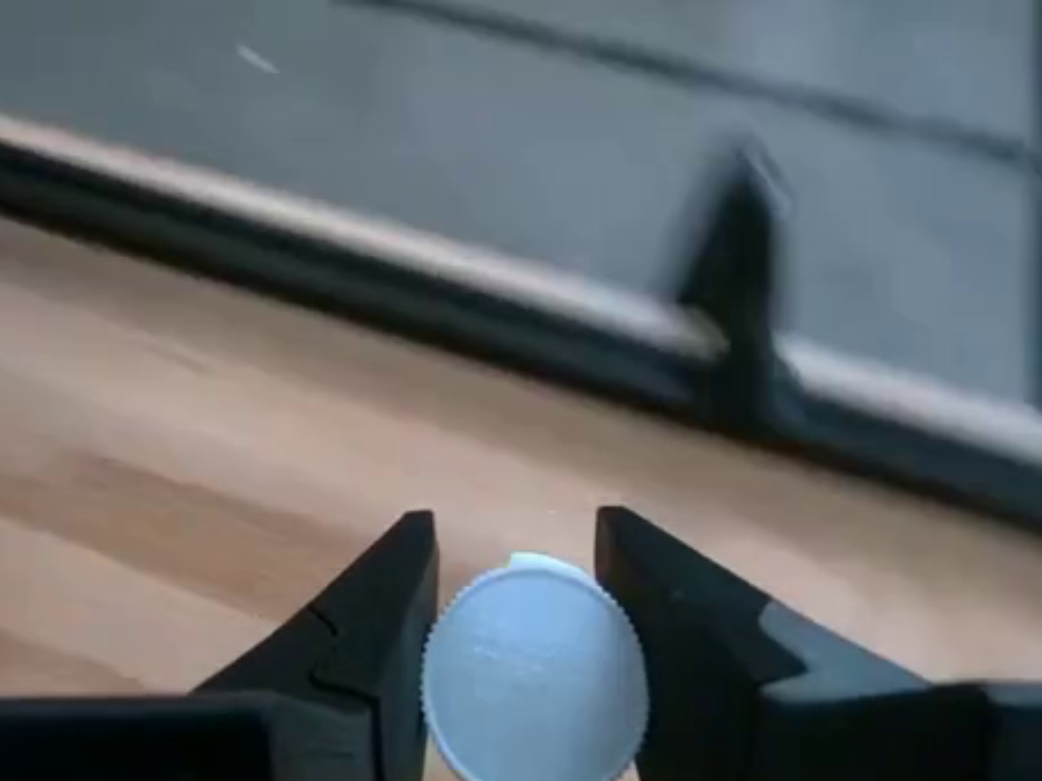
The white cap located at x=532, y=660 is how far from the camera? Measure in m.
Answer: Around 0.080 m.
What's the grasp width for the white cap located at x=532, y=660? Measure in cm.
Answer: I'd say 2.5 cm.
